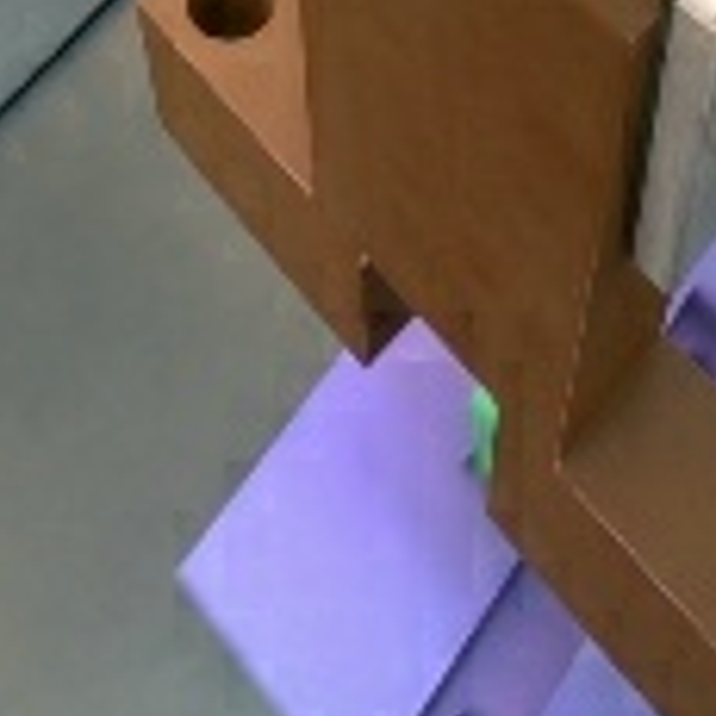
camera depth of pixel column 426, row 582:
375 millimeters
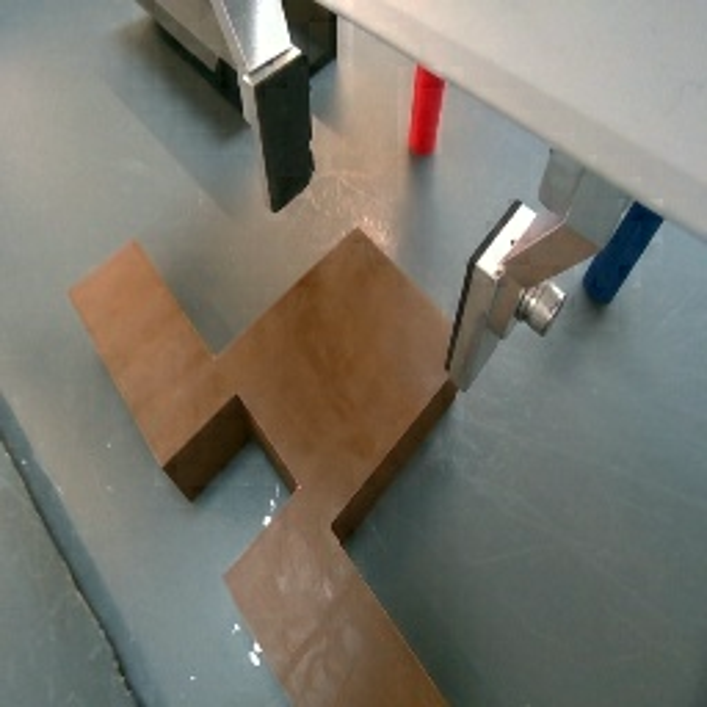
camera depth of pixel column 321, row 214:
221 millimeters
